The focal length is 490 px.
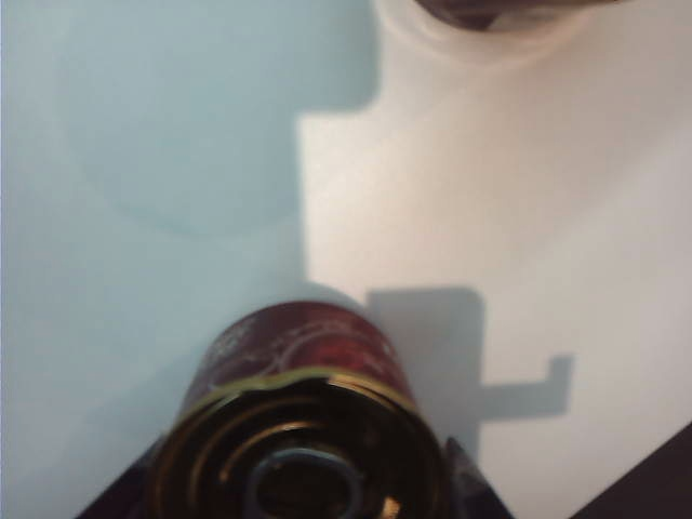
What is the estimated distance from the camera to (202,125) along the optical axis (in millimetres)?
102

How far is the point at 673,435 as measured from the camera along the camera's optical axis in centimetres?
14.1

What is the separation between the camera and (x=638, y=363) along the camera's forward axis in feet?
0.436

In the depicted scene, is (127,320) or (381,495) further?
(127,320)

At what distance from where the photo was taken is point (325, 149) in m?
0.107

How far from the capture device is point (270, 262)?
11.2 centimetres

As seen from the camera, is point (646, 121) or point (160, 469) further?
point (646, 121)

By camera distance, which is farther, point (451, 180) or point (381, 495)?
point (451, 180)

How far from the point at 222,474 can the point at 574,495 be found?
0.355ft

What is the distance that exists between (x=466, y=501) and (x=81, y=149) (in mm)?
98

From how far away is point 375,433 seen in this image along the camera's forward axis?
0.286 ft

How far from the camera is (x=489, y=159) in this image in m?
0.112

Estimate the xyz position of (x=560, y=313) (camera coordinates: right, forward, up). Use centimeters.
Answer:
(5.2, 12.5, -1.3)

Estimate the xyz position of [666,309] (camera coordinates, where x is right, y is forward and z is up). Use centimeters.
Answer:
(8.1, 12.9, -1.3)

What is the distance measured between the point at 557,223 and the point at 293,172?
64 mm

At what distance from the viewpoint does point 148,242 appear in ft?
0.353

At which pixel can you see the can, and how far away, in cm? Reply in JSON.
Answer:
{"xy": [304, 369], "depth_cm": 8.6}

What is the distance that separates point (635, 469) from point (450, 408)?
0.204 feet
